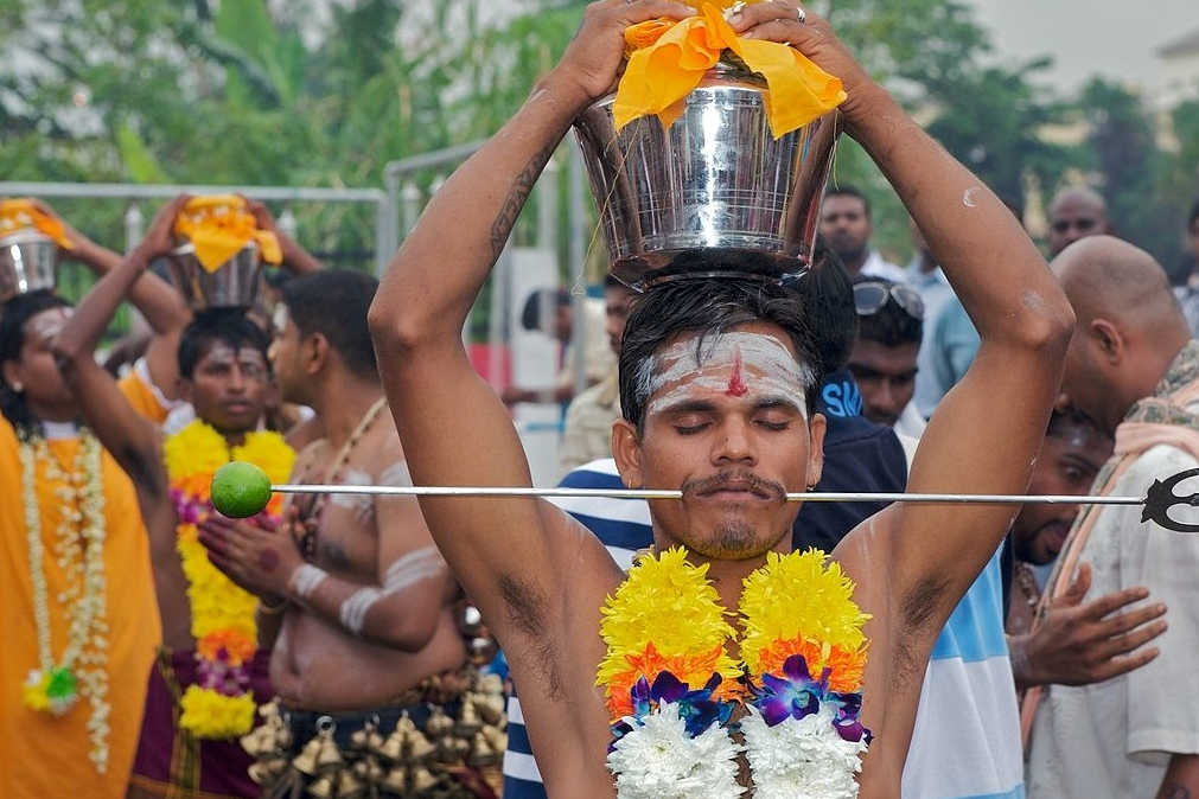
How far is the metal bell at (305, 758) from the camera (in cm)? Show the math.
Endpoints: (315, 736), (306, 774)
True size ≈ 11.8 cm
Size in the image = √((315 - 306)² + (774 - 736)²) = 39 px
Focal length ≈ 1670 px
Depth = focal length × true size / size in the image = 1670 × 11.8 / 39 = 505.3 cm
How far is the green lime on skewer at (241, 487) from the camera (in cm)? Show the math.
Endpoints: (210, 491), (273, 491)
True size ≈ 10.4 cm
Size in the image = 273 - 210 = 63 px
Depth = focal length × true size / size in the image = 1670 × 10.4 / 63 = 275.7 cm
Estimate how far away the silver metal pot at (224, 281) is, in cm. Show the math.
Endpoints: (169, 266), (265, 266)
True size ≈ 38.5 cm
Size in the image = 265 - 169 = 96 px
Depth = focal length × true size / size in the image = 1670 × 38.5 / 96 = 669.7 cm
